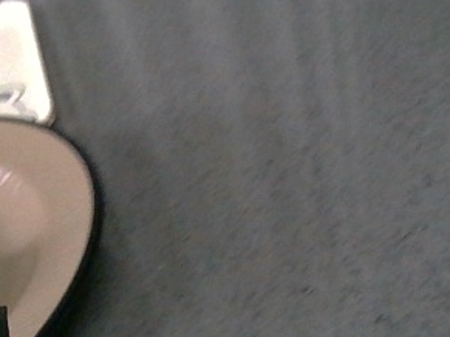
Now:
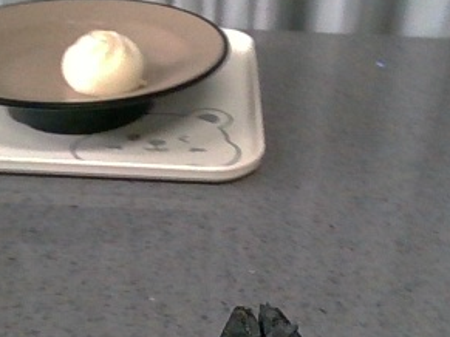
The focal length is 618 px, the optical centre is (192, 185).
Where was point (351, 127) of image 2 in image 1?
[136, 55]
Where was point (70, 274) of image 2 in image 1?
out of view
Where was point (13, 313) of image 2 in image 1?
out of view
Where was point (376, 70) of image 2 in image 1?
out of view
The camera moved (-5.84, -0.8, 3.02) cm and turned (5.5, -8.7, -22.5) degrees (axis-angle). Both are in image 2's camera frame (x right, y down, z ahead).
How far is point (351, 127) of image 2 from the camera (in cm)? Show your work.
Match in image 1: (136, 55)
Lens distortion: small
Without the rotation = (136, 55) rotated by (-5.5, 8.7, 22.5) degrees = (270, 121)
Shift in x = 270 - 351 = -81 px
Pixels from centre = 270 - 192 = 78 px
Depth = (focal length * move right - pixels from centre * move ahead) / shift = (618 * (-5.84) - 78 * 3.02) / (-81) = (-3609.12 - 235.56) / (-81) = -3844.68 / (-81) = 47.5 cm
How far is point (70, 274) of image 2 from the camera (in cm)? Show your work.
Match in image 1: out of view, so can't triangulate
Depth: about 31.4 cm
